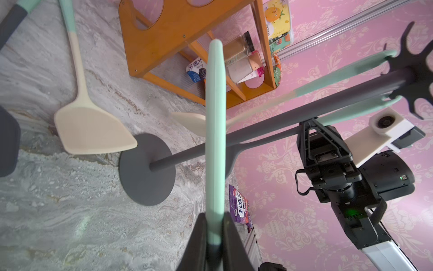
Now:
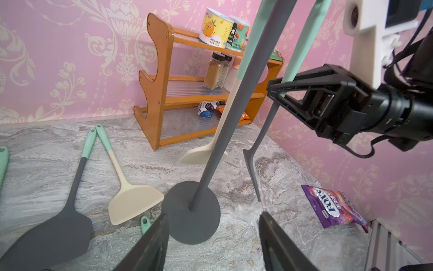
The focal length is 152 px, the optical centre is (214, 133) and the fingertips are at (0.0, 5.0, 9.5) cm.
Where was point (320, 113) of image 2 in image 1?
[319, 160]
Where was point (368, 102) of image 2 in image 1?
[353, 176]
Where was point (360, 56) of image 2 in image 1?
[360, 142]
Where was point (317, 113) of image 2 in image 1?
[317, 158]
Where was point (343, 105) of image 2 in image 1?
[336, 166]
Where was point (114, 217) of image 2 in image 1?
[66, 139]
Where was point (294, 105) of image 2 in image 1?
[309, 141]
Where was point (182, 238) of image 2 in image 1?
[133, 194]
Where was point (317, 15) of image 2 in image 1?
[379, 105]
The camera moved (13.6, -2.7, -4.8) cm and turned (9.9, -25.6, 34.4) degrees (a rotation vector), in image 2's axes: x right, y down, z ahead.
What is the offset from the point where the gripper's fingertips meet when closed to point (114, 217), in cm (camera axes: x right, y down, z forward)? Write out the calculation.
In image 1: (66, 139)
Lens distortion: small
Without the rotation = (66, 139) rotated by (-9.9, 25.6, -34.4) degrees = (184, 211)
Disparity in x = 184 − 114 = 70 px
Pixels from centre = 184 − 214 = -30 px
Depth = (focal length × move right − pixels from centre × move ahead) ÷ disparity = (152 × 13.6 − (-30) × (-4.8)) ÷ 70 = (2067.2 − 144) ÷ 70 = 1923.2 ÷ 70 = 27.5 cm
Right of the camera ≈ -18.2 cm
Down from the camera ≈ 14.2 cm
Offset = (right, down, depth) − fingertips = (-18.2, 14.2, 27.5) − (0.0, 5.0, 9.5) = (-18.2, 9.2, 18.0) cm
If I closed now, would that point be between the fingertips? no
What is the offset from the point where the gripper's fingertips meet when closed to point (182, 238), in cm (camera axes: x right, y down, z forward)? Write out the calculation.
In image 1: (133, 194)
Lens distortion: small
Without the rotation = (133, 194) rotated by (-9.9, 25.6, -34.4) degrees = (256, 238)
Disparity in x = 256 − 182 = 74 px
Pixels from centre = 256 − 214 = 42 px
Depth = (focal length × move right − pixels from centre × move ahead) ÷ disparity = (152 × 13.6 − 42 × (-4.8)) ÷ 74 = (2067.2 − (-201.6)) ÷ 74 = 2268.8 ÷ 74 = 30.7 cm
Right of the camera ≈ -6.6 cm
Down from the camera ≈ 19.9 cm
Offset = (right, down, depth) − fingertips = (-6.6, 19.9, 30.7) − (0.0, 5.0, 9.5) = (-6.6, 14.9, 21.2) cm
If I closed now, would that point be between the fingertips? no
